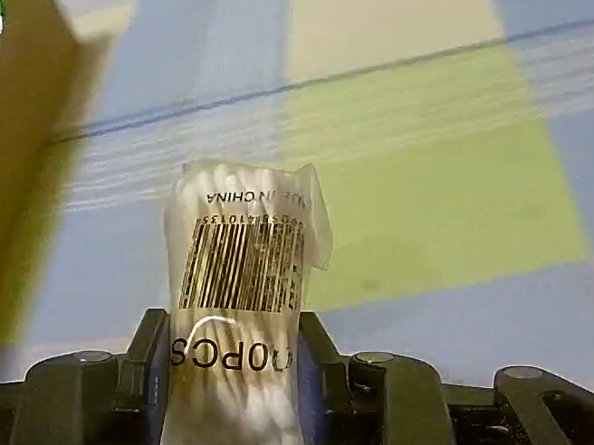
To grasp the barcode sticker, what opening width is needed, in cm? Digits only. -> 2.3
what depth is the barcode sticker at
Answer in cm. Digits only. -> 13.4
